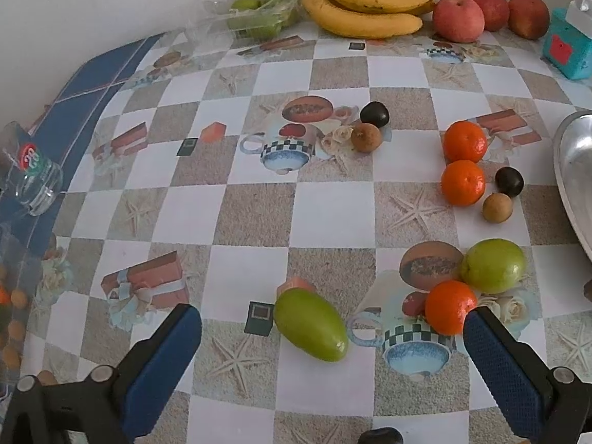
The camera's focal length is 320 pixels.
> Relative position in the image: is the green mango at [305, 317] right or left of the orange at [451, 300]?
left
> If the robot picked up the orange at [451, 300], would it need to carry it left or right to reach the steel plate at [591, 164]?
right
> Which way, left or right, should the small brown fruit at [365, 138] be dragged across the image to reach the brown round fruit at [497, 207]?
right
> What depth direction, closer to the camera or farther from it, takes the small brown fruit at [365, 138] to the orange at [451, 300]?
closer
